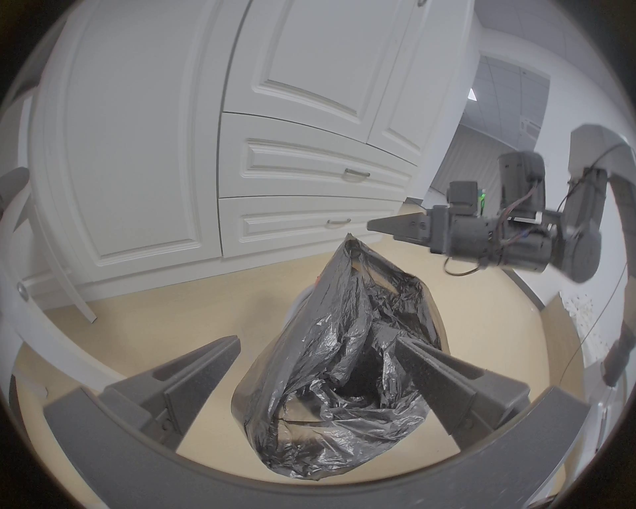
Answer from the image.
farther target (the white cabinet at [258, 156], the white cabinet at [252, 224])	The white cabinet at [252, 224]
